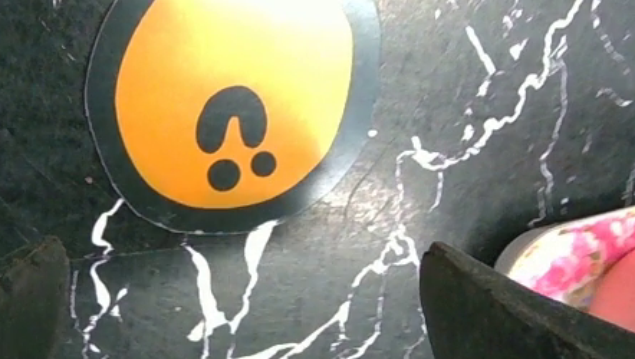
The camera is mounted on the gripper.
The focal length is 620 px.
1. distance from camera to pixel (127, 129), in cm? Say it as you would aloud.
Seventeen centimetres.
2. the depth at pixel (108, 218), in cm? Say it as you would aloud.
Eighteen centimetres.
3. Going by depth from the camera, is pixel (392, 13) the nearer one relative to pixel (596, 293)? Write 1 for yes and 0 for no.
1
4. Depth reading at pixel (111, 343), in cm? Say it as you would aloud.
Nineteen centimetres.
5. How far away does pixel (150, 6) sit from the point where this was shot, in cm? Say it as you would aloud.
Sixteen centimetres.
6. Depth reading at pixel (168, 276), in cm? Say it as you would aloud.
Nineteen centimetres.
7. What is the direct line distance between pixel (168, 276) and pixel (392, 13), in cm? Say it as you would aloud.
Ten centimetres.
